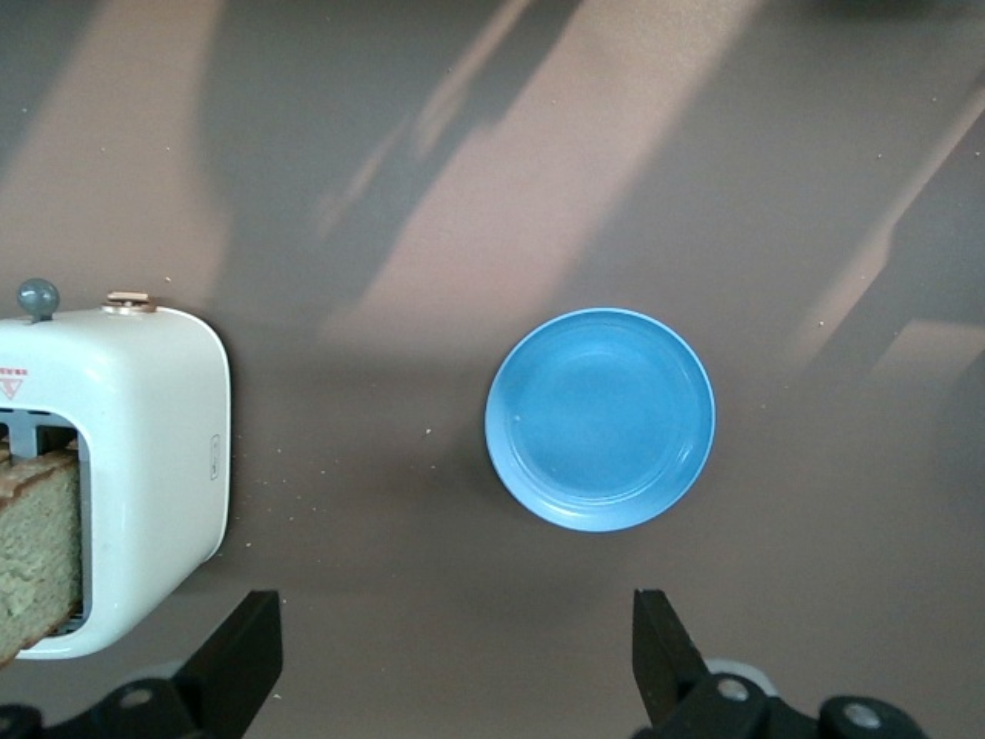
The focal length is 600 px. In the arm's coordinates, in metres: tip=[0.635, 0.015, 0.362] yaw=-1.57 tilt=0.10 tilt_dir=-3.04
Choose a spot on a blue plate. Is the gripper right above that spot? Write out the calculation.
Blue plate: pixel (601, 407)
Going straight down, the gripper lands at: (481, 366)
Gap right in the picture ≈ 0.105 m
Gap up in the picture ≈ -0.038 m
Picture right, in the arm's axes = (cos(yaw), sin(yaw)) = (cos(-1.57), sin(-1.57)) = (0.001, -1.000)
Picture up, in the arm's axes = (-sin(yaw), cos(yaw)) = (1.000, 0.001)
Move = gap right × picture right + gap up × picture up = 0.105 × (0.001, -1.000) + (-0.038) × (1.000, 0.001) = (-0.038, -0.105) m
Goal = tip + move = (0.635, 0.015) + (-0.038, -0.105) = (0.597, -0.090) m
Length of the move = √((-0.038)² + (-0.105)²) = 0.112 m
Lined up (within 0.02 m)? 0.112 ≥ 0.02, so no
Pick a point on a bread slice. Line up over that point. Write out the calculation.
Bread slice: pixel (39, 488)
Going straight down, the gripper lands at: (481, 366)
Gap right in the picture ≈ -0.259 m
Gap up in the picture ≈ -0.033 m
Picture right, in the arm's axes = (cos(yaw), sin(yaw)) = (cos(-1.57), sin(-1.57)) = (0.001, -1.000)
Picture up, in the arm's axes = (-sin(yaw), cos(yaw)) = (1.000, 0.001)
Move = gap right × picture right + gap up × picture up = -0.259 × (0.001, -1.000) + (-0.033) × (1.000, 0.001) = (-0.033, 0.259) m
Goal = tip + move = (0.635, 0.015) + (-0.033, 0.259) = (0.602, 0.274) m
Length of the move = √((-0.033)² + 0.259²) = 0.261 m
Already lined up (within 0.02 m)? 0.261 ≥ 0.02, so no
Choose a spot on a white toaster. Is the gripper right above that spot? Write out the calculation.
White toaster: pixel (128, 376)
Going straight down, the gripper lands at: (481, 366)
Gap right in the picture ≈ -0.222 m
Gap up in the picture ≈ 0.026 m
Picture right, in the arm's axes = (cos(yaw), sin(yaw)) = (cos(-1.57), sin(-1.57)) = (0.001, -1.000)
Picture up, in the arm's axes = (-sin(yaw), cos(yaw)) = (1.000, 0.001)
Move = gap right × picture right + gap up × picture up = -0.222 × (0.001, -1.000) + 0.026 × (1.000, 0.001) = (0.026, 0.222) m
Goal = tip + move = (0.635, 0.015) + (0.026, 0.222) = (0.661, 0.237) m
Length of the move = √(0.026² + 0.222²) = 0.224 m
Lined up (within 0.02 m)? 0.224 ≥ 0.02, so no
